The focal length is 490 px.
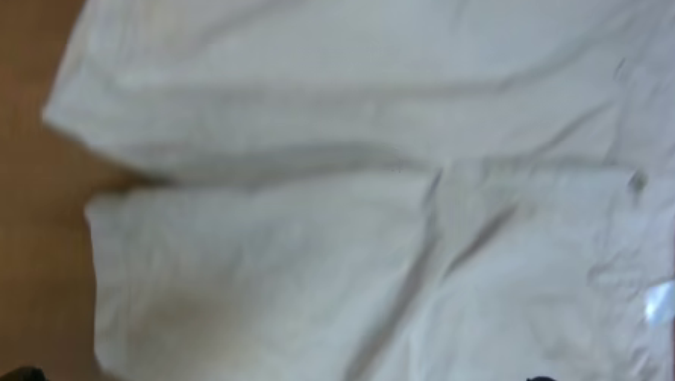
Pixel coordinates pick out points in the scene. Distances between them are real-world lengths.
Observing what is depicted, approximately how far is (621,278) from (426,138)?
23.2 centimetres

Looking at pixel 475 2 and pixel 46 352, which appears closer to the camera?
pixel 46 352

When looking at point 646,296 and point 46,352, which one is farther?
point 646,296

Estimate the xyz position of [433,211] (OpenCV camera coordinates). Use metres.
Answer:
(0.083, 0.019, 0.447)

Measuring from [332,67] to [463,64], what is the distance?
0.12 m

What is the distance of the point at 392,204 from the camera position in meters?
0.44

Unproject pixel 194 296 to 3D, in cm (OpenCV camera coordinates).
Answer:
(-11.9, 8.9, 39.8)

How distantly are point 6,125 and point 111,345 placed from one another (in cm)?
19.6

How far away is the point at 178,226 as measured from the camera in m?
0.40

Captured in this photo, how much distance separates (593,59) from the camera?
48.7 cm

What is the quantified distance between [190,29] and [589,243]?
1.334ft

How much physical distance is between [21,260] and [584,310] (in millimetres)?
499

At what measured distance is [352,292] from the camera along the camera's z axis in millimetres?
428

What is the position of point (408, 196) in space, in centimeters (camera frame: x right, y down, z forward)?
(6.1, 0.6, 44.2)

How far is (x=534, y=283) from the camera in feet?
1.53

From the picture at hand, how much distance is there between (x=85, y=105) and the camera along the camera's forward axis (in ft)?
1.26

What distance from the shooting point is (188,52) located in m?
0.40

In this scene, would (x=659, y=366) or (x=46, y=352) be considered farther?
(x=659, y=366)

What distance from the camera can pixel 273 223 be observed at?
1.362 feet

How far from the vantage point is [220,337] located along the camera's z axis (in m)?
0.40

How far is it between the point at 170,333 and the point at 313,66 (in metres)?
0.26
